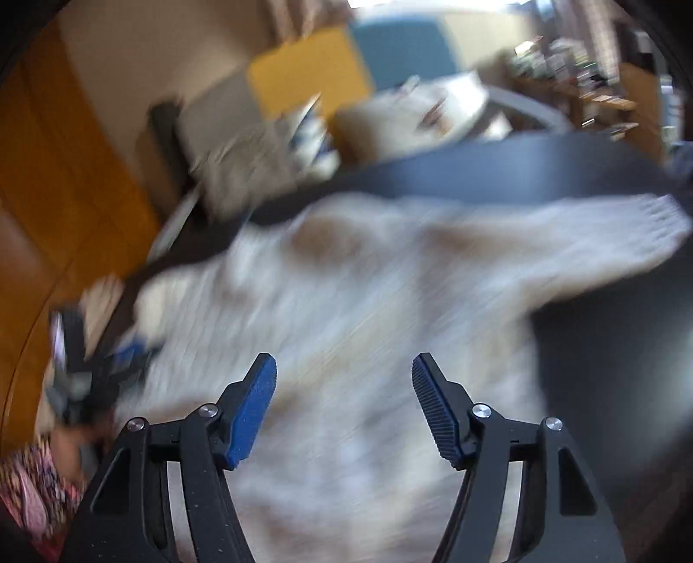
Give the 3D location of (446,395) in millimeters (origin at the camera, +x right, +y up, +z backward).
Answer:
(36, -37, -81)

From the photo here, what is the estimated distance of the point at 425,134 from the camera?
0.649 meters

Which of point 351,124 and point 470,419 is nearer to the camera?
point 470,419

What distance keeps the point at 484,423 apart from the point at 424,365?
0.038 metres

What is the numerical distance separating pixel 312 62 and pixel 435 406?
3.328 feet

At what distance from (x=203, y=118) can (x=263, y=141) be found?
0.347 metres

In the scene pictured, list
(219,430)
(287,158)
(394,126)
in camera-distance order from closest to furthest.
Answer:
(219,430) < (394,126) < (287,158)

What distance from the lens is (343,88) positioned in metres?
0.721

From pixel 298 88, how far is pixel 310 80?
0.173 feet

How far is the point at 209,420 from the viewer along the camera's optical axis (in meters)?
0.067

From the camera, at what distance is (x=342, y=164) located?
2.698 feet

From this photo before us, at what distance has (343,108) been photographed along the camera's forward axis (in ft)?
2.372

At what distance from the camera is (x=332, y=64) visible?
0.674 meters

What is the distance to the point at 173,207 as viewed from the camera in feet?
4.045

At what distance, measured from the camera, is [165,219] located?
1.271 metres

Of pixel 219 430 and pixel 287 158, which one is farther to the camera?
pixel 287 158

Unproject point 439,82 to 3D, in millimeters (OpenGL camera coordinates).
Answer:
(309, 644, -610)

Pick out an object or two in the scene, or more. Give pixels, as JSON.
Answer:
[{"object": "sweater", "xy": [347, 303]}]
